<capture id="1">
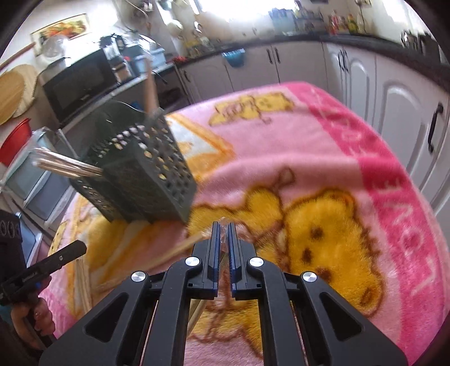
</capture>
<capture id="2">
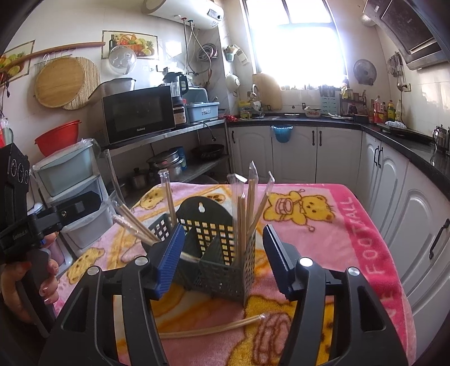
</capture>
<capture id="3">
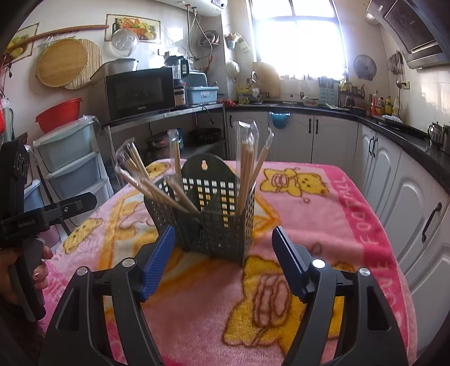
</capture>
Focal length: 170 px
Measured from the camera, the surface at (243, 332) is 16.4 centimetres away.
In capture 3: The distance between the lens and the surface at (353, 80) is 121.4 centimetres.
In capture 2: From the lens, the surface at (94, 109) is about 72.1 centimetres away.
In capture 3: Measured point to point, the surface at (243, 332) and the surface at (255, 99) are 194.6 centimetres apart.
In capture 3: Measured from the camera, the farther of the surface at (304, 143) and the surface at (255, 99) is the surface at (255, 99).
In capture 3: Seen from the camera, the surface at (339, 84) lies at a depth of 134.1 centimetres.
